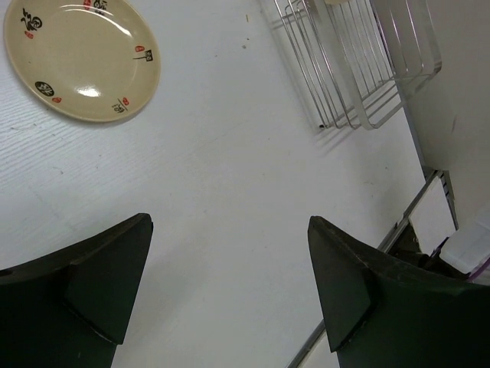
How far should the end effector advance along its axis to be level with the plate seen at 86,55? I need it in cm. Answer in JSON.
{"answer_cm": 23.9}
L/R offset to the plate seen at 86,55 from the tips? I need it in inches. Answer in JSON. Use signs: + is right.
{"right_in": -6.5}
